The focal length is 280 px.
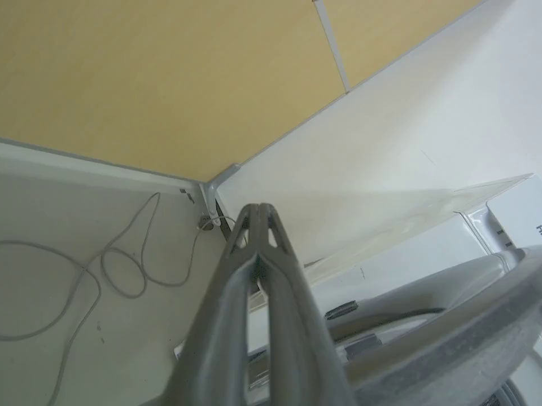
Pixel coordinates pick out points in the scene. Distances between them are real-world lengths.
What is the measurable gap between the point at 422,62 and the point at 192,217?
3.356 feet

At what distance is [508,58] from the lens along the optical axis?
0.865 meters

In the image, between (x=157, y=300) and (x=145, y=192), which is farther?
(x=145, y=192)

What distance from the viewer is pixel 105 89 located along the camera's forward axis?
1.824ft

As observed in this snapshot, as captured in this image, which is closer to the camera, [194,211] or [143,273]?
[143,273]

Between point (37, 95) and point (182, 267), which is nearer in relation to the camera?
point (37, 95)

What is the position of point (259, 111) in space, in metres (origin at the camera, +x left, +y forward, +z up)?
(0.035, 0.842, 0.281)

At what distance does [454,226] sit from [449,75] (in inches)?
28.43

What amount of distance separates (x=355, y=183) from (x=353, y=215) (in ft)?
0.394

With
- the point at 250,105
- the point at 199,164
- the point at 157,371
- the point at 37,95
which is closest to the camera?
the point at 37,95

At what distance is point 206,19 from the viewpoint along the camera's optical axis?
50.1 centimetres

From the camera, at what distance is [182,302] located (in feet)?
2.793

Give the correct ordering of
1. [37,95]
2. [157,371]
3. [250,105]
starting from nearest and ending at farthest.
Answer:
1. [37,95]
2. [157,371]
3. [250,105]

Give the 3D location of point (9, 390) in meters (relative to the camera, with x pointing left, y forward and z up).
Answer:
(0.440, 0.434, -0.317)

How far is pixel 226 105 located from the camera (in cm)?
75.5

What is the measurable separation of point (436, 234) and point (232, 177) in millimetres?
948

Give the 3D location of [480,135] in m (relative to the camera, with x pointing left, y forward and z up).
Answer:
(-0.683, 0.896, 0.222)

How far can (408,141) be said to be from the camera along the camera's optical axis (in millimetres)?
985

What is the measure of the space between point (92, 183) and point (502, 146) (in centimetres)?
126.2

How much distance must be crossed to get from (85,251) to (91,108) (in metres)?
0.355

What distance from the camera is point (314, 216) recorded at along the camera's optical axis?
112.4cm

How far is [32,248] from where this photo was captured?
585mm

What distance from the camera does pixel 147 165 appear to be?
0.865 meters
